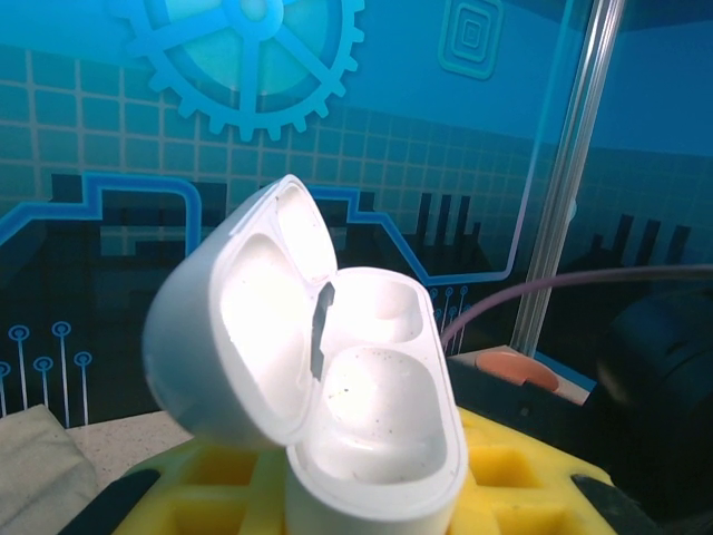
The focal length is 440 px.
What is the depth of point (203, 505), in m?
0.063
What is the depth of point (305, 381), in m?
0.069
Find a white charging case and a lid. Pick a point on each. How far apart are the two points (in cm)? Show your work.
White charging case: at (275, 348), depth ≈ 6.8 cm
Lid: at (269, 261), depth ≈ 7.7 cm
Gap across the image ≈ 1.4 cm
Depth gap = 7.7 − 6.8 = 0.9 cm
Total distance = √(gap across the image² + depth gap²) = √(1.4² + 0.9²) = 1.7 cm
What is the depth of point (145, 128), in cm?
46.0
